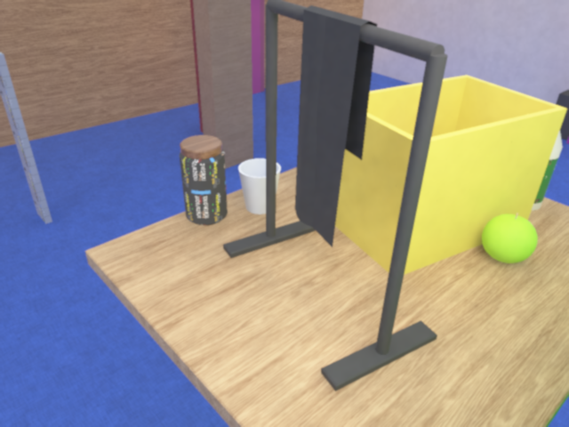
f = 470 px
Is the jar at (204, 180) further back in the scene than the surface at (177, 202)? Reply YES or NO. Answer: NO.
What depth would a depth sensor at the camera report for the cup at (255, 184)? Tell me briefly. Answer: About 0.8 m from the camera.
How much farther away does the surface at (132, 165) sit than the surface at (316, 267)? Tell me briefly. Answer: The surface at (132, 165) is farther by 2.2 m.
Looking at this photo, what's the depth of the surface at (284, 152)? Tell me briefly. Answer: It's about 3.1 m away.
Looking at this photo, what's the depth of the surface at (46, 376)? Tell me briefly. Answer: Somewhere near 1.6 m.
